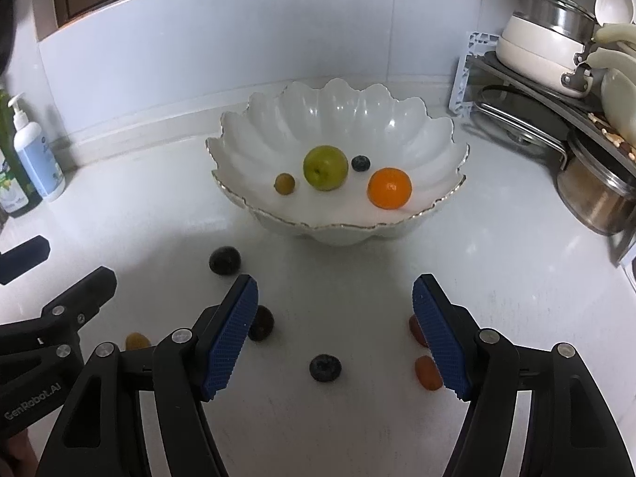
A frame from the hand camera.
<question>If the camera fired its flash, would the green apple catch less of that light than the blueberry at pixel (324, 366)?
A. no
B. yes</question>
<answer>B</answer>
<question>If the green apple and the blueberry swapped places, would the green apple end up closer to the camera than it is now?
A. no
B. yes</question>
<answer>B</answer>
